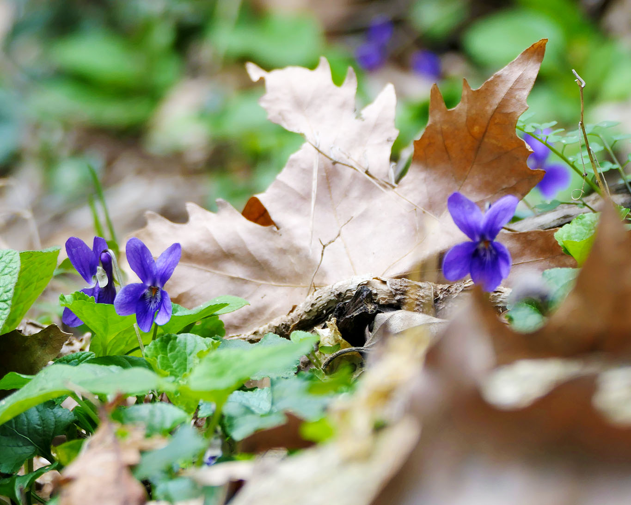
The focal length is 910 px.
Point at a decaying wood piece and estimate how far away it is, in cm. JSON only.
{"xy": [380, 297], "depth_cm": 23.0}
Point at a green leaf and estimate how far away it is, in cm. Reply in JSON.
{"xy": [246, 365], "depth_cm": 17.6}
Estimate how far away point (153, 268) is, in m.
0.225
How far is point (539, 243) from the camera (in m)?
0.237
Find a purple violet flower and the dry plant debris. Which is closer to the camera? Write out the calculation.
Purple violet flower: pixel (481, 243), depth ≈ 21.4 cm
Dry plant debris: pixel (356, 194), depth ≈ 27.3 cm
Compare the depths: 21.4 < 27.3
Closer: purple violet flower
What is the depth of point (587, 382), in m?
0.150
